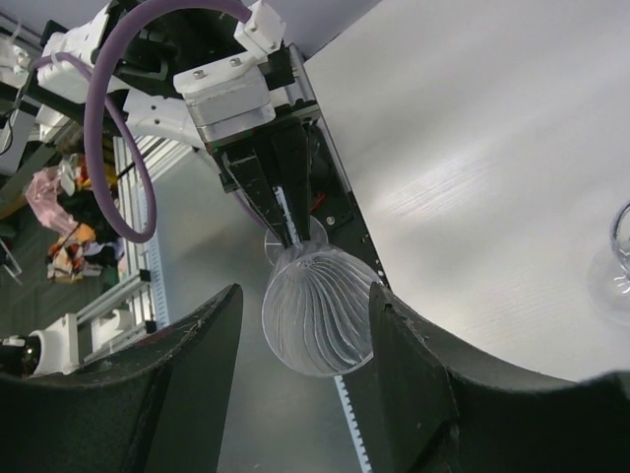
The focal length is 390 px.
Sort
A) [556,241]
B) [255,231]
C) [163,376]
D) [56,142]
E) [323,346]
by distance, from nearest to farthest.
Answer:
[163,376], [323,346], [556,241], [255,231], [56,142]

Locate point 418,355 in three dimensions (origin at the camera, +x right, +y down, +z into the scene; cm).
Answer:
(2.2, 2.5, 8.2)

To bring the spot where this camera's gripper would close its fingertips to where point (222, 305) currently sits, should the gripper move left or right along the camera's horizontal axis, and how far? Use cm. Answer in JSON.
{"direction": "left", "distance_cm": 2.4}

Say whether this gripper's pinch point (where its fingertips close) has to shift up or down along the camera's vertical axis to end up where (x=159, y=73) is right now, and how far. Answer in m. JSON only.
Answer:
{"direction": "up", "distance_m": 0.153}

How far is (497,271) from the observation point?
48.3 cm

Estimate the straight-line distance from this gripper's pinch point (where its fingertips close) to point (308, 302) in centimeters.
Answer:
5.6

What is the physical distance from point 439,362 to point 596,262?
456 millimetres

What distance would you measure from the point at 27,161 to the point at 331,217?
2978 millimetres

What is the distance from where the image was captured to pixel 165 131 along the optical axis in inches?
20.66

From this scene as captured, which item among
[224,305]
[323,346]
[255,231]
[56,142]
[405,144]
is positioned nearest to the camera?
[224,305]

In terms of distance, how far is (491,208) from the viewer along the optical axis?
0.50 meters

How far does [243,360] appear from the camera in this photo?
0.67 metres

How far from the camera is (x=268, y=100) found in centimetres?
19.8

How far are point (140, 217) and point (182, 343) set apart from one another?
36.70 inches

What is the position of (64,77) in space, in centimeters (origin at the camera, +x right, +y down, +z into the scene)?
(-26.9, -17.4, 40.9)

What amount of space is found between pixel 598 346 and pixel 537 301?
0.237 feet

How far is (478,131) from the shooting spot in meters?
0.53

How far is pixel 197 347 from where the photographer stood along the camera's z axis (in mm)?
88

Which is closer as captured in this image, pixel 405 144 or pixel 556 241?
pixel 556 241

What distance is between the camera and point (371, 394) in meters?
0.53

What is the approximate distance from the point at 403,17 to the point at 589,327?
54.0cm

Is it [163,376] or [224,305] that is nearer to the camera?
[163,376]

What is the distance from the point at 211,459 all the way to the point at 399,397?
0.05 metres

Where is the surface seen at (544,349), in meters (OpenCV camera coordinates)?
(0.264, 0.126, 0.438)

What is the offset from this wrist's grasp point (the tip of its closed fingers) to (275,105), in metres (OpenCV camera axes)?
(-0.022, -0.106, 0.097)

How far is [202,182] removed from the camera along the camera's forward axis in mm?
833

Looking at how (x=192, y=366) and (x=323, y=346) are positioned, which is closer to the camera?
(x=192, y=366)
